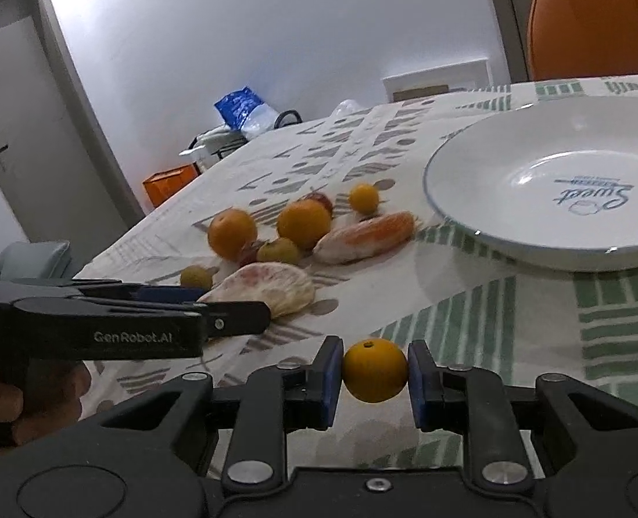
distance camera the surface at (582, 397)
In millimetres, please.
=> roughly 74 millimetres
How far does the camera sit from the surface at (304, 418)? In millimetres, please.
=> roughly 95 millimetres
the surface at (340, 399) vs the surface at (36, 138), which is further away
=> the surface at (36, 138)
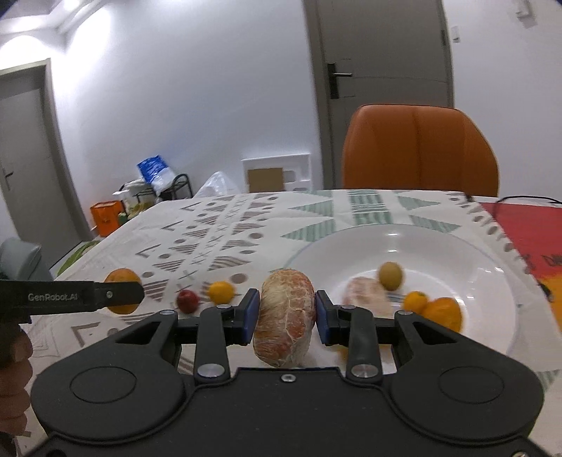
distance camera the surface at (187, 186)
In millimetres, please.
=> roughly 1884 millimetres
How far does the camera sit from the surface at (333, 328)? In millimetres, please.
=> roughly 92 millimetres
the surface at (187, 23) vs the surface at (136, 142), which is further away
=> the surface at (136, 142)
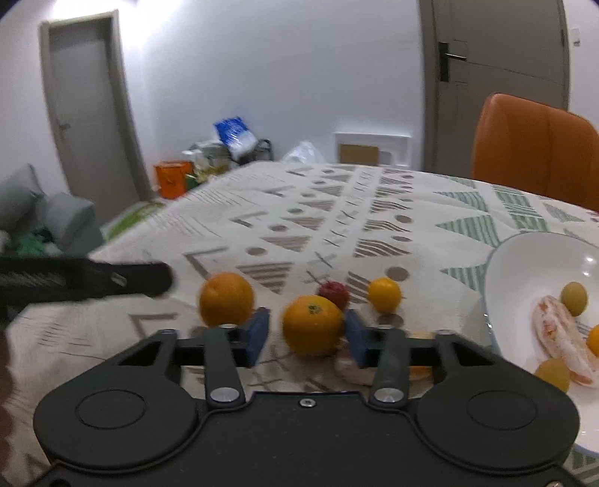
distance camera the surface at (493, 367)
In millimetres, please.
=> roughly 58 millimetres
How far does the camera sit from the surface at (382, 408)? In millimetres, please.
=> roughly 52 millimetres
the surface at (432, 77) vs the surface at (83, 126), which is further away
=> the surface at (83, 126)
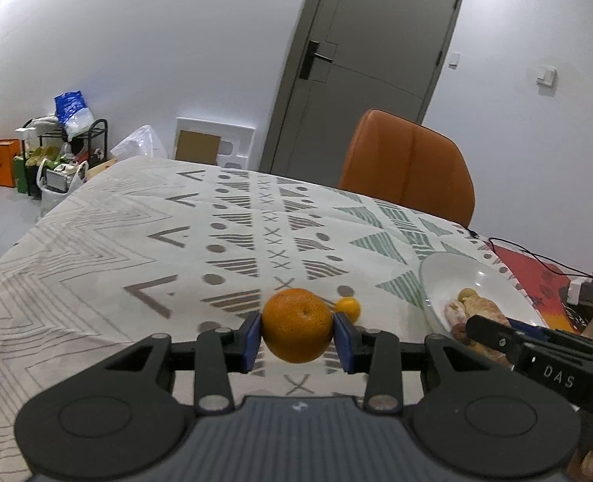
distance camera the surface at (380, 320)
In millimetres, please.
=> roughly 255 millimetres
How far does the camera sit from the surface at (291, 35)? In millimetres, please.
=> roughly 1272 millimetres
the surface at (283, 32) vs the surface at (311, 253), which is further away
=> the surface at (283, 32)
